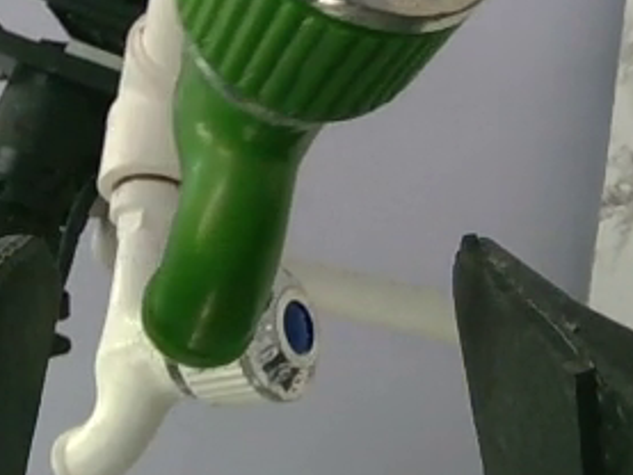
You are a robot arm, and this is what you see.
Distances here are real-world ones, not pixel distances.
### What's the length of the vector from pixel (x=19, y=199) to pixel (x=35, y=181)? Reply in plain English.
Pixel (x=19, y=199) and pixel (x=35, y=181) sit about 10 mm from each other.

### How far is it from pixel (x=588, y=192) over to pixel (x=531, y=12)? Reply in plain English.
The vector from pixel (x=588, y=192) to pixel (x=531, y=12) has a length of 179 mm.

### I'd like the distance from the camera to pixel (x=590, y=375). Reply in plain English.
From the look of it, pixel (x=590, y=375) is 91 mm from the camera.

